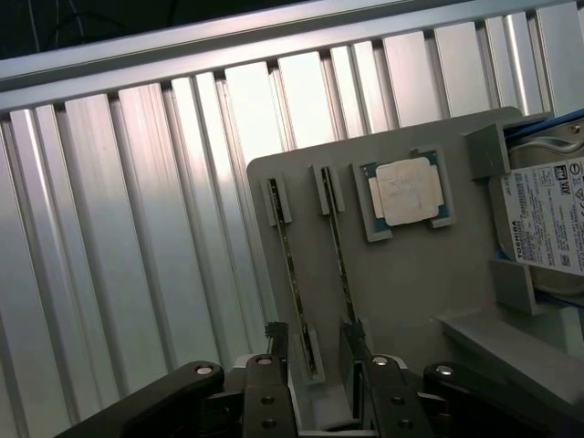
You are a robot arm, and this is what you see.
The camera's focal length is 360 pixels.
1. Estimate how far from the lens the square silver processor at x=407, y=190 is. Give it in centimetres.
24.7 centimetres.
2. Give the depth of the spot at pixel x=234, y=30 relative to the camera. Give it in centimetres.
26.2 centimetres.
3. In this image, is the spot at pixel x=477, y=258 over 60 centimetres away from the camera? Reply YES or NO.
NO.
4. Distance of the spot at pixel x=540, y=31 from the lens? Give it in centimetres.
27.0 centimetres.
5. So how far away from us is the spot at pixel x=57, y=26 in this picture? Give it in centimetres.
109.0 centimetres.
